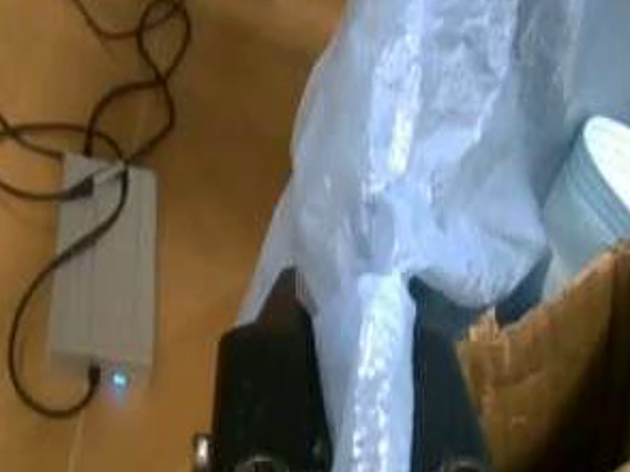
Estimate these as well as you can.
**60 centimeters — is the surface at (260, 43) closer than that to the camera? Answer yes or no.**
No.

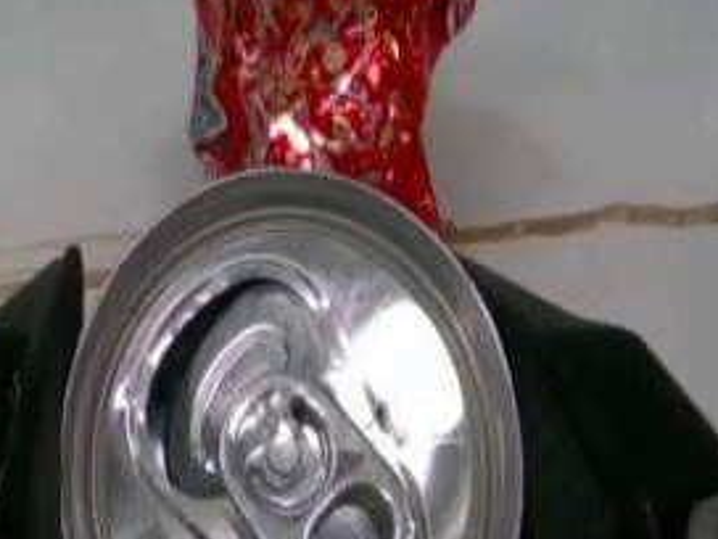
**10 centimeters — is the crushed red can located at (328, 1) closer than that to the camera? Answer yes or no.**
No.

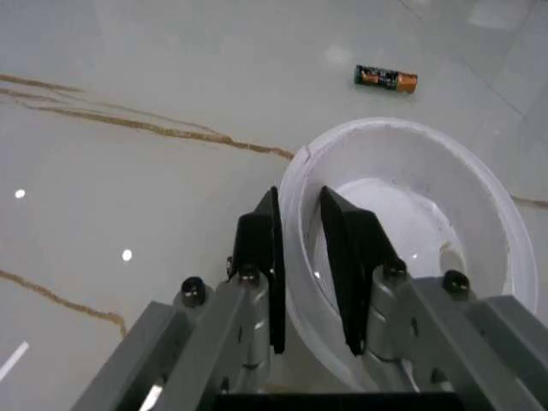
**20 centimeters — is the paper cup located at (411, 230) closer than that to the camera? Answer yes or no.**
Yes.

